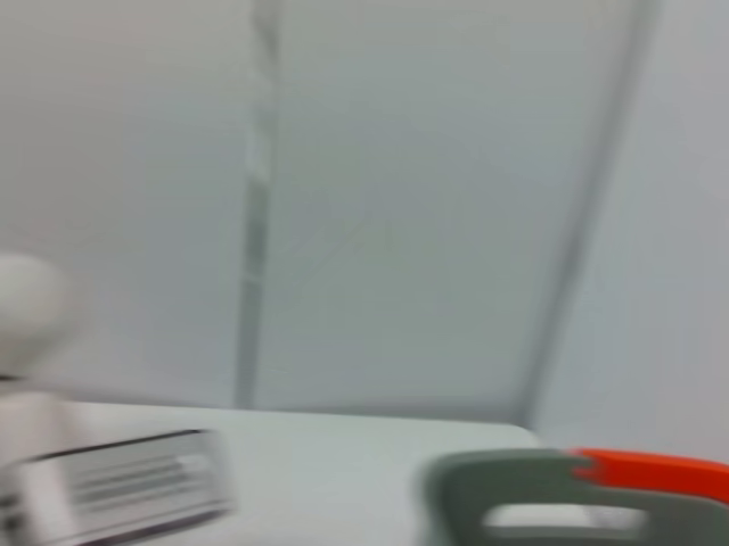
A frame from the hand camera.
point [437, 110] camera range - 623 millimeters
point [488, 324] z distance from camera - 750 millimeters
point [283, 256]/point [174, 76] closer to camera - point [174, 76]
point [519, 385] camera depth - 793 millimeters
point-to-point distance point [386, 60]–point [174, 76] - 176 millimeters
point [386, 60] distance to camera - 591 millimeters
point [437, 110] to point [191, 176] dist - 226 millimeters
camera depth of point [191, 176] - 603 millimeters
